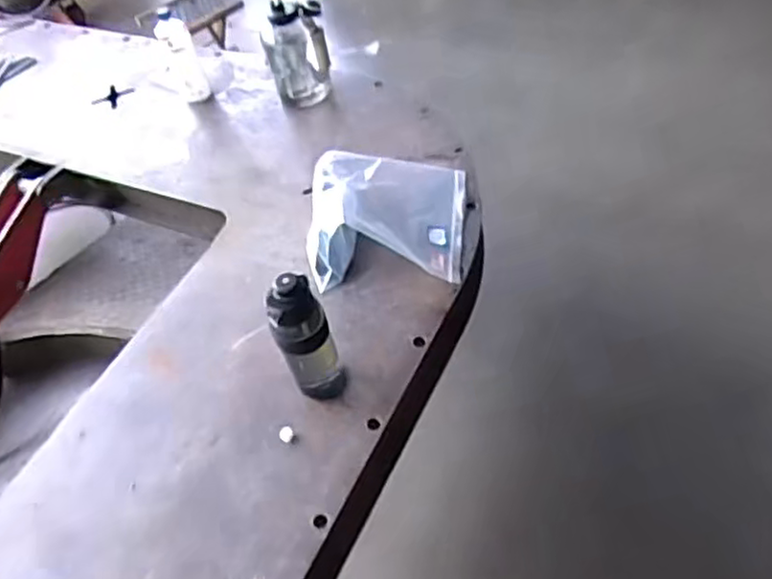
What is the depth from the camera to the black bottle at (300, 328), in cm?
100.0
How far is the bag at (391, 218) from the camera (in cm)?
124.1
